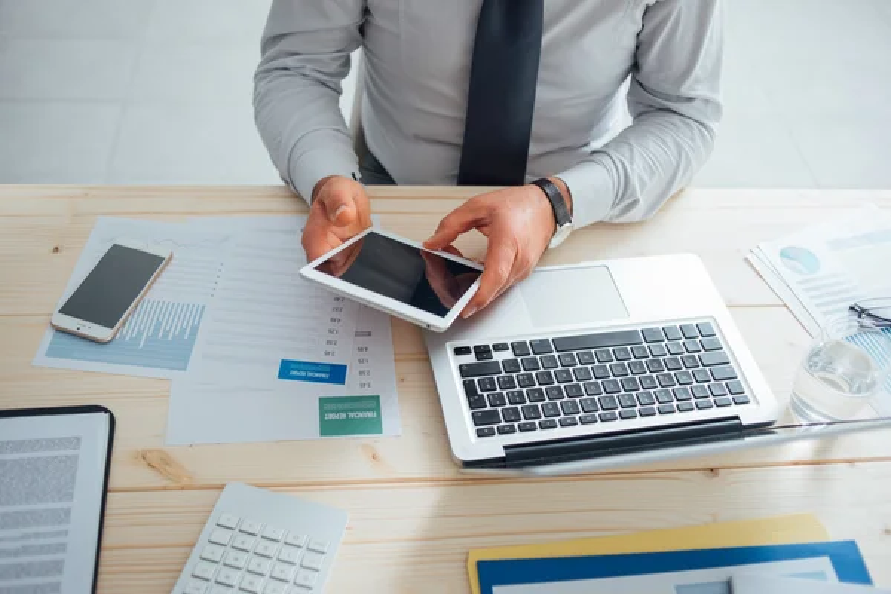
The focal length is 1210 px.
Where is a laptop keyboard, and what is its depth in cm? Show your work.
Position in the image: (597, 377)
Edges: (464, 389), (734, 369)
Apparent size = sqrt((734 - 464)^2 + (389 - 369)^2) = 271 px
Real size: about 27.1 cm
Distance = focal length * real size / apparent size = 1210 * 27.1 / 271 = 121.0 cm
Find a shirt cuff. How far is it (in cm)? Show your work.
Position in the image: (590, 192)
Edges: (588, 161), (590, 223)
Apparent size = sqrt((590 - 588)^2 + (223 - 161)^2) = 62 px
Real size: about 7.1 cm
Distance = focal length * real size / apparent size = 1210 * 7.1 / 62 = 138.6 cm
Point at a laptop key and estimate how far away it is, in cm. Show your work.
Position in the image: (597, 340)
Edges: (554, 345), (640, 337)
Apparent size = sqrt((640 - 554)^2 + (345 - 337)^2) = 86 px
Real size: about 8.9 cm
Distance = focal length * real size / apparent size = 1210 * 8.9 / 86 = 125.2 cm
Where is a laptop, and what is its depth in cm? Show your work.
Position in the image: (597, 370)
Edges: (437, 388), (749, 352)
Apparent size = sqrt((749 - 437)^2 + (388 - 352)^2) = 314 px
Real size: about 31.5 cm
Distance = focal length * real size / apparent size = 1210 * 31.5 / 314 = 121.4 cm
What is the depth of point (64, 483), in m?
1.106
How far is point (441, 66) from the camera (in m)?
1.474
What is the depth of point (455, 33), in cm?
144.0
